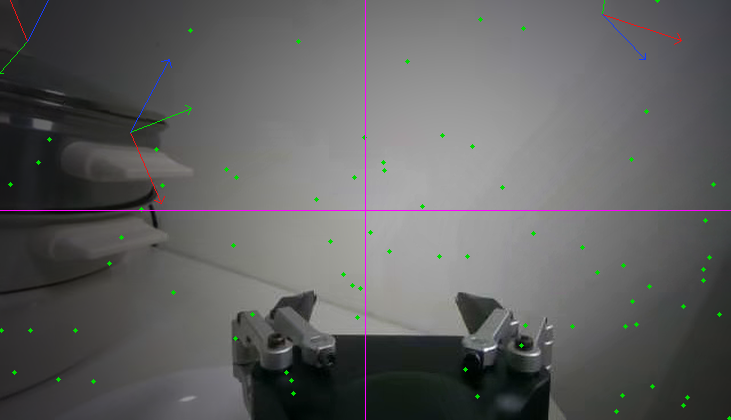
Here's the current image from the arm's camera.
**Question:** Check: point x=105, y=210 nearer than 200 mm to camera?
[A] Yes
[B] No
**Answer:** B

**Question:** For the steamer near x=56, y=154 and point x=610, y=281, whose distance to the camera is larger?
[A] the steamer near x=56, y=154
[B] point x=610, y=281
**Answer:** B

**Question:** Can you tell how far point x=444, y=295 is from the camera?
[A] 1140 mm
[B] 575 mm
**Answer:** B

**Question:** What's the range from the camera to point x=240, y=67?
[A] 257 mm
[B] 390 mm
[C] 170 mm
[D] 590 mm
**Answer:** D

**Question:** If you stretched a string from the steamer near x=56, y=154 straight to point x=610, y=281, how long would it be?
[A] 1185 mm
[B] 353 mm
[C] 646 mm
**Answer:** C

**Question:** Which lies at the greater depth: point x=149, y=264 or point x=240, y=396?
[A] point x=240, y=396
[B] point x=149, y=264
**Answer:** B

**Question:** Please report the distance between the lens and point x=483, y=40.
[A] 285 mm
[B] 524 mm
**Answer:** B

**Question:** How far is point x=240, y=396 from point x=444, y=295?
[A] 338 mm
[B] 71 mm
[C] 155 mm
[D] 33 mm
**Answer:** A

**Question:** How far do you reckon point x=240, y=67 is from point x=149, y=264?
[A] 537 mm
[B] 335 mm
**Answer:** B

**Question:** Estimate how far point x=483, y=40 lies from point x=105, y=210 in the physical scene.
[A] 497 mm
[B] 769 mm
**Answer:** A

